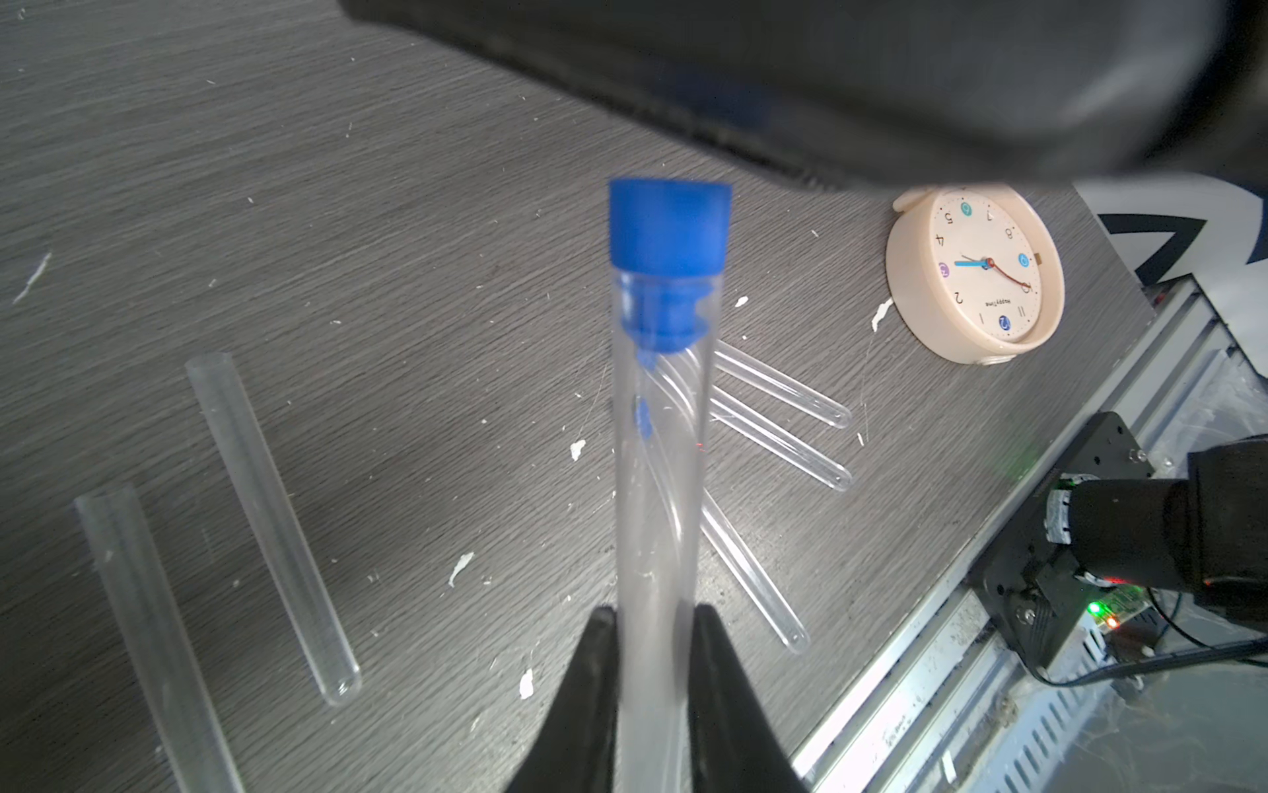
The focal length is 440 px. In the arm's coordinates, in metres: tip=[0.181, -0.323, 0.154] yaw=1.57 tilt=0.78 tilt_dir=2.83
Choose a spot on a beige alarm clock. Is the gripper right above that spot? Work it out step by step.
Beige alarm clock: pixel (971, 254)
Spot straight below the gripper: (562, 565)
Error right in the image ~ 0.269 m
Error up in the image ~ 0.186 m
Image right, in the arm's axes = (cos(yaw), sin(yaw)) = (cos(1.57), sin(1.57)) = (0.001, 1.000)
Image up, in the arm's axes = (-sin(yaw), cos(yaw)) = (-1.000, 0.001)
Move = error right * image right + error up * image up = 0.269 * (0.001, 1.000) + 0.186 * (-1.000, 0.001) = (-0.186, 0.269) m
New position = tip + move = (0.181, -0.323) + (-0.186, 0.269) = (-0.005, -0.054) m
Length of the move = sqrt((-0.186)**2 + 0.269**2) = 0.327 m
Lined up (within 0.02 m)? 0.327 >= 0.02, so no
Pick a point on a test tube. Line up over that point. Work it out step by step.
Test tube: pixel (213, 375)
Spot straight below the gripper: (562, 565)
Error right in the image ~ -0.158 m
Error up in the image ~ 0.079 m
Image right, in the arm's axes = (cos(yaw), sin(yaw)) = (cos(1.57), sin(1.57)) = (0.001, 1.000)
Image up, in the arm's axes = (-sin(yaw), cos(yaw)) = (-1.000, 0.001)
Move = error right * image right + error up * image up = -0.158 * (0.001, 1.000) + 0.079 * (-1.000, 0.001) = (-0.079, -0.158) m
New position = tip + move = (0.181, -0.323) + (-0.079, -0.158) = (0.102, -0.481) m
Length of the move = sqrt((-0.079)**2 + (-0.158)**2) = 0.177 m
Lined up before moving (within 0.02 m)? 0.177 >= 0.02, so no
